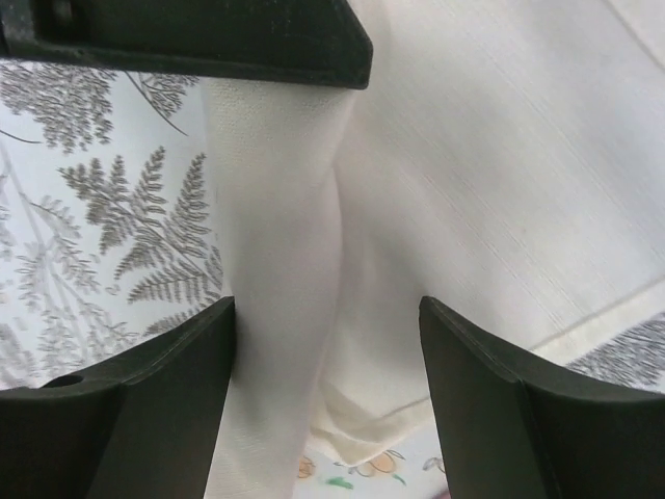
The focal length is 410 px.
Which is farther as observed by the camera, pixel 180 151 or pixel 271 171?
pixel 180 151

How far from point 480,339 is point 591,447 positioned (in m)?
0.048

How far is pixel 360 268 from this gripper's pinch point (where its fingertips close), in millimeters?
20

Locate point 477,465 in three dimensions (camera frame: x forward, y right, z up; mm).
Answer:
(90, 32, -47)

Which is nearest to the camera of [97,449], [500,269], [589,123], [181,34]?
[97,449]

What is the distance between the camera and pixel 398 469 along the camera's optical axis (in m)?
0.186

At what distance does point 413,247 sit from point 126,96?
125 mm

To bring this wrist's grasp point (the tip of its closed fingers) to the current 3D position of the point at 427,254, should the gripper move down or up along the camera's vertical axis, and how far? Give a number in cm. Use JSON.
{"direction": "up", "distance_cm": 1.9}

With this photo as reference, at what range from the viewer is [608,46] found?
116 millimetres

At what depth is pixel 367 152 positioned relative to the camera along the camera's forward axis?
142 millimetres

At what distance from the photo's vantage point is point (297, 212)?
13.9 centimetres

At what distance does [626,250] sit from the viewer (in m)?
0.132

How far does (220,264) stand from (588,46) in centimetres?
14.8

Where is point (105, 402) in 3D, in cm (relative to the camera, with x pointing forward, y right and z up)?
(6.2, -3.5, -2.3)

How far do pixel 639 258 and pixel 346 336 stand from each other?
4.15 inches

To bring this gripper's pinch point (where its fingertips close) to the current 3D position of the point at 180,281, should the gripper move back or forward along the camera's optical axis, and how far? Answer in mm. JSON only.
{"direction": "forward", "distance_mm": 31}

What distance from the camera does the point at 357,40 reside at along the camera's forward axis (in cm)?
10.7

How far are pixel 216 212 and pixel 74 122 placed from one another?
0.232ft

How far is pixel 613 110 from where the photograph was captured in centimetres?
12.1

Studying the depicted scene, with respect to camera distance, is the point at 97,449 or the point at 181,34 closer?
the point at 97,449

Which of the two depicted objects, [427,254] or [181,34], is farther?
[427,254]

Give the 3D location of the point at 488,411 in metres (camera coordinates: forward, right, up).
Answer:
(0.084, 0.032, -0.032)

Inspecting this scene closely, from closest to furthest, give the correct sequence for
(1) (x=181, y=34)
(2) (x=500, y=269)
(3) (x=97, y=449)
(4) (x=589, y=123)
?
1. (3) (x=97, y=449)
2. (1) (x=181, y=34)
3. (4) (x=589, y=123)
4. (2) (x=500, y=269)

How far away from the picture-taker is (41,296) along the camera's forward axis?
20.4 cm

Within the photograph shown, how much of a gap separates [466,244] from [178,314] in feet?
0.423

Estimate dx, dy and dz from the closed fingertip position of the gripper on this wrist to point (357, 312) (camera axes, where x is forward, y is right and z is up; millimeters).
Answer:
(14, 11, -4)

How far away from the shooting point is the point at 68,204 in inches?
7.12
